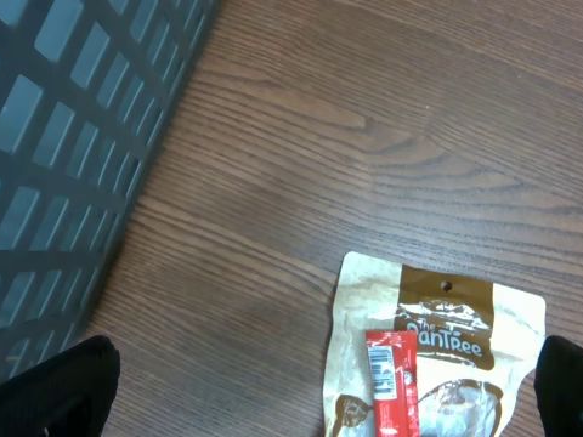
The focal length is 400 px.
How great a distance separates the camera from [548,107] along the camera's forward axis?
0.302 metres

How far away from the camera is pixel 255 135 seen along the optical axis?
30.9 cm

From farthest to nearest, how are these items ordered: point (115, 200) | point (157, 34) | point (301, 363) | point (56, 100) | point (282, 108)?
1. point (282, 108)
2. point (301, 363)
3. point (115, 200)
4. point (157, 34)
5. point (56, 100)

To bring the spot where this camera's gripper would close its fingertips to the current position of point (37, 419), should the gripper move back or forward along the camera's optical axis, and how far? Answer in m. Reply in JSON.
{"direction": "back", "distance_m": 0.024}

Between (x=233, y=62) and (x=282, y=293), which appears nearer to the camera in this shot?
(x=282, y=293)

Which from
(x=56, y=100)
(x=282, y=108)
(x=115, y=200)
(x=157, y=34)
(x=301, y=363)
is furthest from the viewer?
(x=282, y=108)

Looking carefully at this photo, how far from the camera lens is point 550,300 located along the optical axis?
28.4cm

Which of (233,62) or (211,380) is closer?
(211,380)

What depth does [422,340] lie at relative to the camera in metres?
0.261

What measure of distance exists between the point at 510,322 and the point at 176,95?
29.3 cm

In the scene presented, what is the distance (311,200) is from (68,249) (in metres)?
0.160

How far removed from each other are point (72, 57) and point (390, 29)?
24.3 cm

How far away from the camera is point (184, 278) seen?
298 mm

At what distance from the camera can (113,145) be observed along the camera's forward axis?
0.230 meters

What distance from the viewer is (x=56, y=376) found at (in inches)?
2.96

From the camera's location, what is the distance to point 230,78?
1.035ft

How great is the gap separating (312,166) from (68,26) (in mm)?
181

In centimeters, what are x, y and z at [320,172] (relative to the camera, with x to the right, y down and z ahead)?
(2.2, -3.5, 30.3)

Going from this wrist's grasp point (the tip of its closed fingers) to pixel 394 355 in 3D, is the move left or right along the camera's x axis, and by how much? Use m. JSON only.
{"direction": "right", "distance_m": 0.061}

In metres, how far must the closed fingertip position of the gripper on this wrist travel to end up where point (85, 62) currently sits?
0.162

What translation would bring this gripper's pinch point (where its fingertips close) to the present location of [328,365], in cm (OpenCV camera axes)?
(2.0, 7.2, 18.5)

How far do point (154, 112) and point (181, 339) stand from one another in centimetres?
16.1

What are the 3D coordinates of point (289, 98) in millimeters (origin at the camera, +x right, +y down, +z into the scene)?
(-1, -94, 311)

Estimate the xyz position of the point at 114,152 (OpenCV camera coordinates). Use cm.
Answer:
(-10.1, -3.8, 23.4)

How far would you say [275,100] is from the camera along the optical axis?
31.2cm

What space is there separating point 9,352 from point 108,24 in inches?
6.43

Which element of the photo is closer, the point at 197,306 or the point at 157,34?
the point at 157,34
